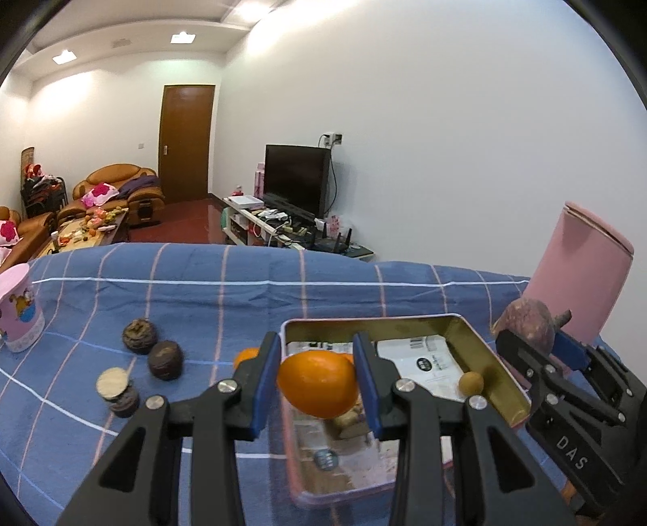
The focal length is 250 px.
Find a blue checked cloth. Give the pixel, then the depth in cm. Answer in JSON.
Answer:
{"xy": [201, 299], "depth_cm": 24.5}

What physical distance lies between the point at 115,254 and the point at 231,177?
3.19 meters

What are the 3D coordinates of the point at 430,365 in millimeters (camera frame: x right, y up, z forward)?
(123, -95, 235)

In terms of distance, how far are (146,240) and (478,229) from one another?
291.7cm

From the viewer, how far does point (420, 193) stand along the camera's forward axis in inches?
43.19

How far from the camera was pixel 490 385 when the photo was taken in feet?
0.61

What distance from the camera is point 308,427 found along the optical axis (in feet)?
0.55

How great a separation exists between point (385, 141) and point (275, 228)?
839 millimetres

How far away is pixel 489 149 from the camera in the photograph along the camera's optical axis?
0.75 meters

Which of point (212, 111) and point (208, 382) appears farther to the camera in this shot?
point (212, 111)

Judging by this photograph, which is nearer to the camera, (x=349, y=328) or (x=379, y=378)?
(x=379, y=378)

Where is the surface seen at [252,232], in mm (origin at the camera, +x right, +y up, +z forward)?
(-490, 345, 1858)

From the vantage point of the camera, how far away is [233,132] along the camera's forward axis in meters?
2.77

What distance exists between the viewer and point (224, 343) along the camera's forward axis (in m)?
0.23

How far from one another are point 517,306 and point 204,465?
181 mm

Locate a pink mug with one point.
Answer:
(20, 313)

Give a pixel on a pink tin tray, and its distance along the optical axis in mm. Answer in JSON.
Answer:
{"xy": [504, 388], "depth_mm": 165}

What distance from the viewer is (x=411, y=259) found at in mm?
1224

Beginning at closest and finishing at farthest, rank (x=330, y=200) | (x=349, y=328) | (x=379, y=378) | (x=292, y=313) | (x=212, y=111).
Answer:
(x=379, y=378) < (x=349, y=328) < (x=292, y=313) < (x=330, y=200) < (x=212, y=111)

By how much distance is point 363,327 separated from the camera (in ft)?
0.77

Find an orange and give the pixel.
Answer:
[245,356]
